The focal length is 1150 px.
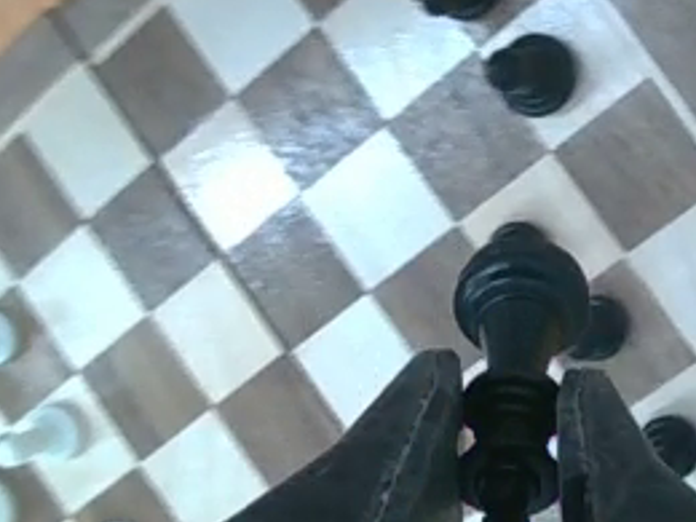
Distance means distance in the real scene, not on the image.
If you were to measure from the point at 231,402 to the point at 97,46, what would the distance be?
0.101m

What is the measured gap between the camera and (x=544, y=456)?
5.46 inches

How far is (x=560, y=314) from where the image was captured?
0.155 m

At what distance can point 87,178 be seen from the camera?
0.327 metres

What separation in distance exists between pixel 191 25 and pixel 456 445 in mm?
207

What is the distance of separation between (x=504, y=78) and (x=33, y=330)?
0.157 metres

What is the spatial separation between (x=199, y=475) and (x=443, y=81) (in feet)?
0.420

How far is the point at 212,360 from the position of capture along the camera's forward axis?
1.048 ft

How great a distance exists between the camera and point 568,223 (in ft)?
0.897

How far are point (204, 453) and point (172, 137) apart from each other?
0.086 m

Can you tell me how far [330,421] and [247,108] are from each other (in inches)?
3.31

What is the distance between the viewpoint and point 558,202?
0.898 ft

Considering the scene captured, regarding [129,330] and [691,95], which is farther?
[129,330]

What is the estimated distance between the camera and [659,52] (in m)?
0.259

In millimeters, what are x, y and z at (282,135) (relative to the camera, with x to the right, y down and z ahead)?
(-15, -32, 301)

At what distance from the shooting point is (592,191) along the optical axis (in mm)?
270

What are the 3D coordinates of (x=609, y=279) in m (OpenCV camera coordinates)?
(0.063, 0.005, 0.271)

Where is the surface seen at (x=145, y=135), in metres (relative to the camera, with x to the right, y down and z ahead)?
(-0.051, -0.033, 0.318)

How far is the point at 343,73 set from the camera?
0.292 m
